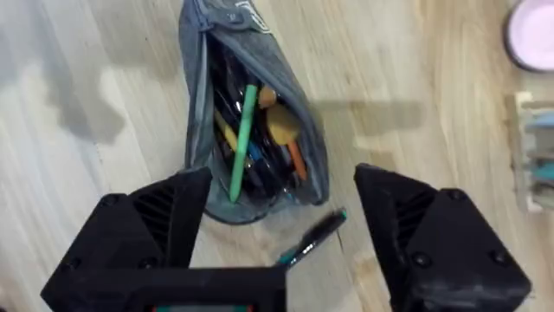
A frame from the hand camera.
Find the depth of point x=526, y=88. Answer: 32.8cm
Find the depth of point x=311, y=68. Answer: 33.2cm
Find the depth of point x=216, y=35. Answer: 24.1cm
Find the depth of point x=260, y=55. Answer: 25.0cm
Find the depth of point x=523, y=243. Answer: 35.0cm
